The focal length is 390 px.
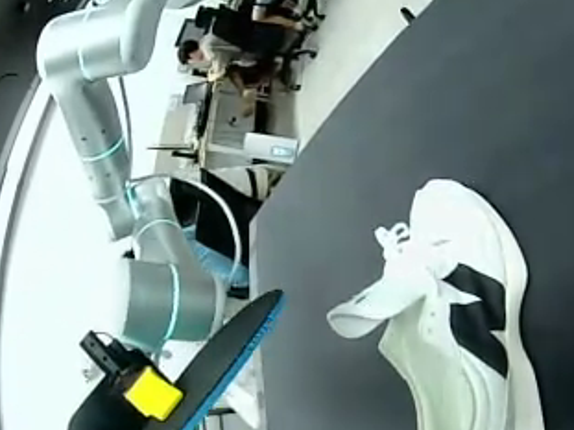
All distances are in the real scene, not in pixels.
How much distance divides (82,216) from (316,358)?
316.8cm

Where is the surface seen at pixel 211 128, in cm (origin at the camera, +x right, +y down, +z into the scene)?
(-68.3, -77.3, 335.8)

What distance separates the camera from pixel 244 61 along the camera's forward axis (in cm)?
342.8

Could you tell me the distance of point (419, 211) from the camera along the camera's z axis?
15.15 inches

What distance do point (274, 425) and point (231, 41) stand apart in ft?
10.051

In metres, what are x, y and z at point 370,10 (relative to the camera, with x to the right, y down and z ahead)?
(0.492, -1.513, 2.521)

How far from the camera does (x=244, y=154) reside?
3259 mm

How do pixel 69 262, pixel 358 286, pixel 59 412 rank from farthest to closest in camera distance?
1. pixel 69 262
2. pixel 59 412
3. pixel 358 286

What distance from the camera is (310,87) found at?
329.5 centimetres

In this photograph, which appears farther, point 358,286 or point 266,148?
point 266,148

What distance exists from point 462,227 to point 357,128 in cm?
37.7

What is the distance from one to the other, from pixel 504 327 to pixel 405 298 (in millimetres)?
96

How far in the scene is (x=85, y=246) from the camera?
3095 mm

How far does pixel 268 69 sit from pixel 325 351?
343.2 centimetres

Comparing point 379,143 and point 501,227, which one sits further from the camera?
point 379,143

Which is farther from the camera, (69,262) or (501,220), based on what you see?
(69,262)

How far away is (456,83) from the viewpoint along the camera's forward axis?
0.441 m

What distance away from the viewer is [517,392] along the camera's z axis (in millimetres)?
258

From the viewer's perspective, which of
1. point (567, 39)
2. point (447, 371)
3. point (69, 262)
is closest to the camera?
point (447, 371)

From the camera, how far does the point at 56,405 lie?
8.075 ft

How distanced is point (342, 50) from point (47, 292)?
3.007 m

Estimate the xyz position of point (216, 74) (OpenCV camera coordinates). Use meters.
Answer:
(-0.678, -1.277, 3.360)

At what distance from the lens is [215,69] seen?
132.25 inches
